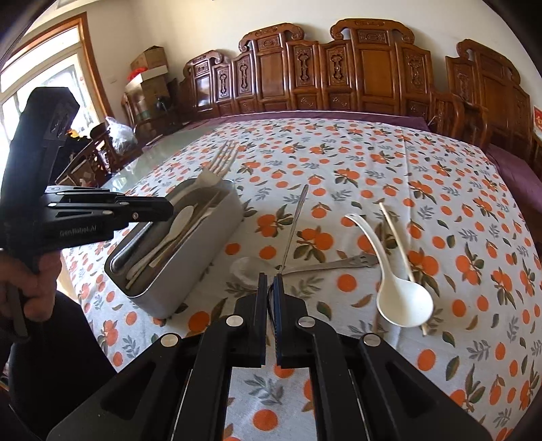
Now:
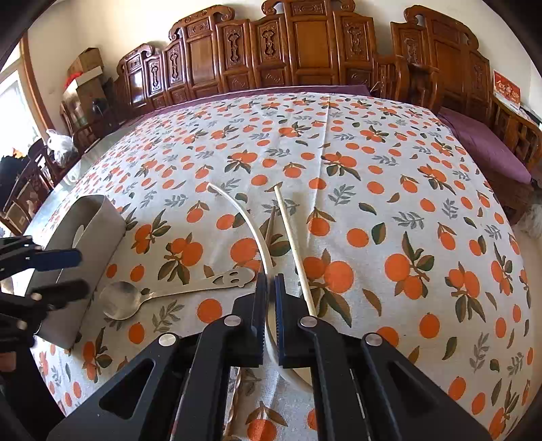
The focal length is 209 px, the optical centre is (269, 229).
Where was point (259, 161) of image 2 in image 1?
[362, 179]
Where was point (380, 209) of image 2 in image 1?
[450, 225]
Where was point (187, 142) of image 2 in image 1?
[287, 152]
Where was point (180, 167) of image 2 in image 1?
[289, 172]
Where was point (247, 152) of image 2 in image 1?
[349, 170]
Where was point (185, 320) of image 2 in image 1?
[326, 290]
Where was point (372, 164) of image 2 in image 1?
[443, 193]
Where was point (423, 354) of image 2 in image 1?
[480, 320]
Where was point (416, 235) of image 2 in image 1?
[473, 245]
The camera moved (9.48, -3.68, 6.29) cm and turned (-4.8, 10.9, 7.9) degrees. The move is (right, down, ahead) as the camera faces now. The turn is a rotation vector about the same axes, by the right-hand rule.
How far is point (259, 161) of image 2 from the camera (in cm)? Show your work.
Same point in image 1: (362, 179)
Lens distortion: too large to triangulate
Estimated depth ≈ 27.8 cm
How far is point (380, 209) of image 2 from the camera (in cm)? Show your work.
Same point in image 1: (450, 225)
Lens distortion: too large to triangulate
Estimated depth ≈ 19.5 cm
